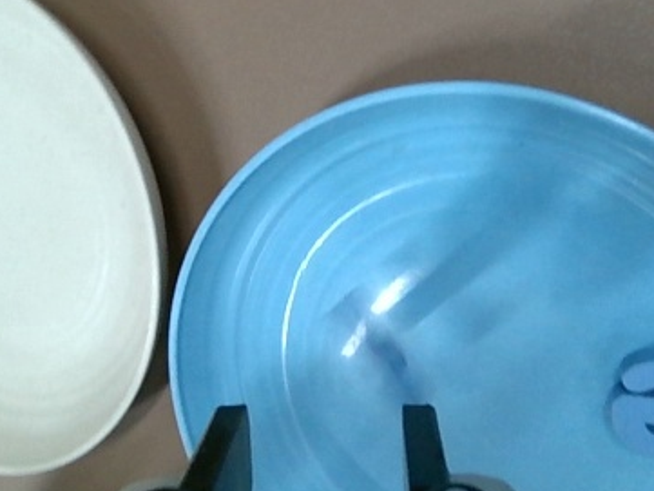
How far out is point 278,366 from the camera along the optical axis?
0.825ft

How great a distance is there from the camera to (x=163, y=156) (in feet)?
0.843

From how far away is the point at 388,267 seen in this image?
0.739ft

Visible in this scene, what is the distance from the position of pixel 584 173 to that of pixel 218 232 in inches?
4.51

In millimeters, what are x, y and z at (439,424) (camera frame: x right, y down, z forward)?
(37, 59, 235)

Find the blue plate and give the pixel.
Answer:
(546, 183)

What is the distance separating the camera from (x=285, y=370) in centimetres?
25.1

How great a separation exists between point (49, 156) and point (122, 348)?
0.257ft

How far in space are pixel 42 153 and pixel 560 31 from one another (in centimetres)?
19.5

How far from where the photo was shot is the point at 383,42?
0.699 ft

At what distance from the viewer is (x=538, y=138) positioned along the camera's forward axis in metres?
0.188

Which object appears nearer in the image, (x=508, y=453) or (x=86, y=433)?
(x=508, y=453)

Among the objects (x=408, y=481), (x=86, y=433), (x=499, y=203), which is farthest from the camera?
(x=86, y=433)

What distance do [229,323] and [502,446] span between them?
3.93 inches

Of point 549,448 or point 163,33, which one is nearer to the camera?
point 549,448

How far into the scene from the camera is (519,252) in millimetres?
208

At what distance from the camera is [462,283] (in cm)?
21.8

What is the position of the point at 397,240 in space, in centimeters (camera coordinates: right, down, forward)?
(2.2, -0.2, 22.1)
